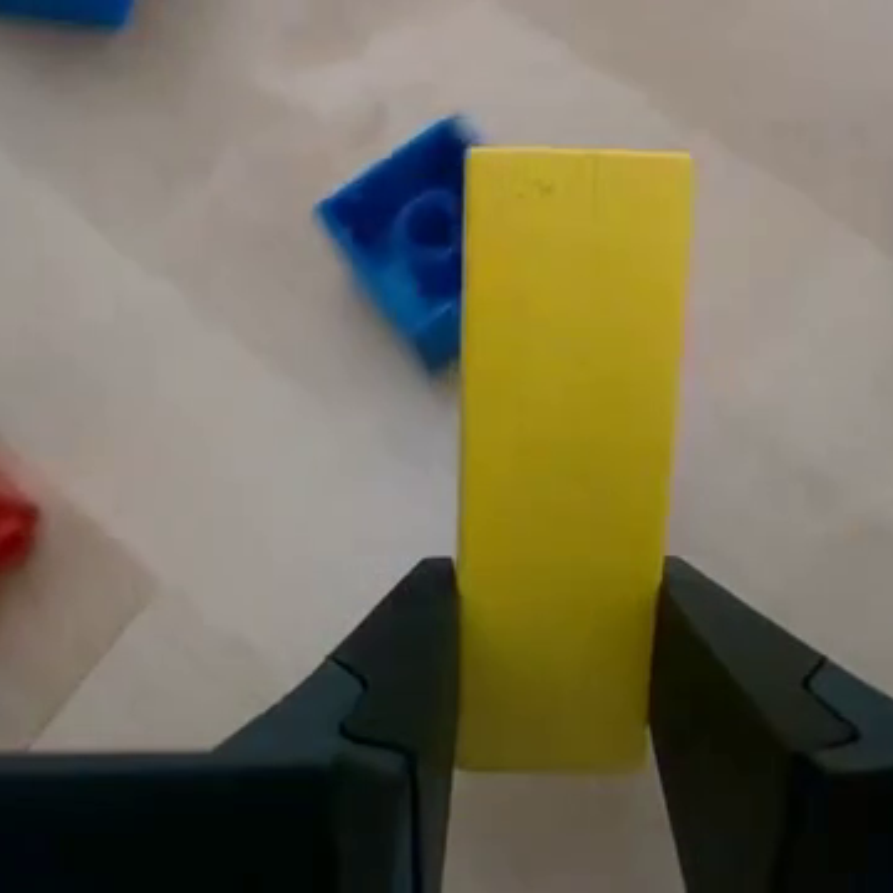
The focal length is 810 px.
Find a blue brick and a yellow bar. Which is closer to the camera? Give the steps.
Blue brick: pixel (390, 214), depth ≈ 14.8 cm
Yellow bar: pixel (579, 214), depth ≈ 8.4 cm
Compare the depths: 8.4 < 14.8
Closer to the camera: yellow bar
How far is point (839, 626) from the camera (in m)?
0.14
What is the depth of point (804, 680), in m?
0.07
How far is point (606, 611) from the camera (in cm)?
9.2
